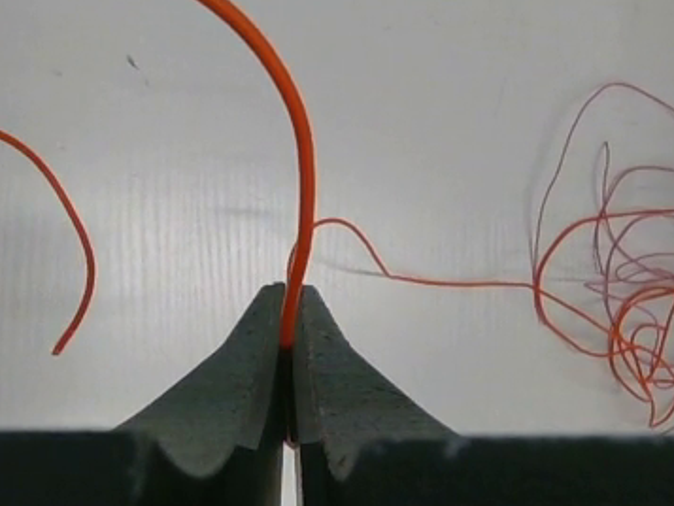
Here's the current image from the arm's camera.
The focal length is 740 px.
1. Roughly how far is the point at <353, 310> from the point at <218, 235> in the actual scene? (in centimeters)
Roughly 8.2 centimeters.
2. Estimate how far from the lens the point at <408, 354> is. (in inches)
Roughly 15.7 inches.
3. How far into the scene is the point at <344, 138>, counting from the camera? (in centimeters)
Roughly 37.9 centimeters.
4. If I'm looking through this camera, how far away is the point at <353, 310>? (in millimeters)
Roughly 384 millimeters.
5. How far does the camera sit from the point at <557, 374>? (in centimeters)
Roughly 43.8 centimeters.
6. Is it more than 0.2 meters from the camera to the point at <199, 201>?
Yes.
